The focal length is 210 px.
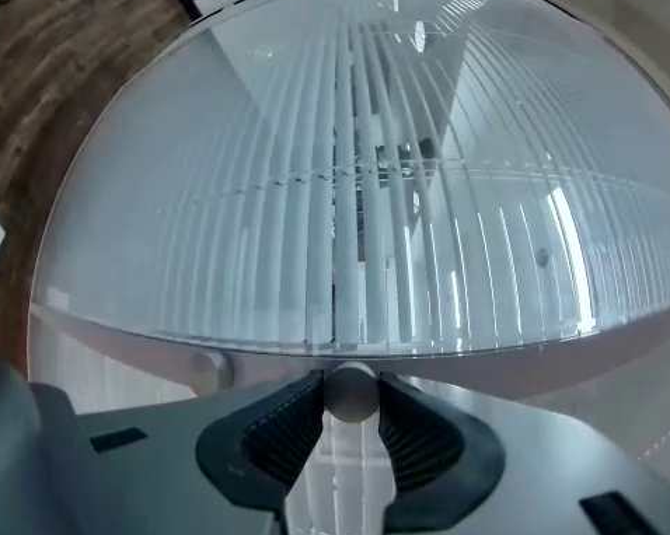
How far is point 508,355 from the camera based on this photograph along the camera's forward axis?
0.095 metres

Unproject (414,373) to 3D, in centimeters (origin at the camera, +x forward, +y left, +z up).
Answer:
(10.3, -4.2, -5.8)

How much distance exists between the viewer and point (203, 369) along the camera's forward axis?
4.78 inches

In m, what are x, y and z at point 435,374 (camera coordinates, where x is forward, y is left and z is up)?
(0.101, -0.054, -0.059)

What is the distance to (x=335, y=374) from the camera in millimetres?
109

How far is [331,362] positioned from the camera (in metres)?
0.123

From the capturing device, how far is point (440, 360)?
0.338 feet

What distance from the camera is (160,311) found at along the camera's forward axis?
0.159 metres

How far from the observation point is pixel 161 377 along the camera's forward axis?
0.447ft

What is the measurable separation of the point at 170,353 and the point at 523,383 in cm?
24.6

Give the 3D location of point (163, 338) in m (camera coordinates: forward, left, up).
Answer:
(0.145, 0.143, -0.058)

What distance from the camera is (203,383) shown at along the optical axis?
11.8cm

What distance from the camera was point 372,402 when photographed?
0.104 m
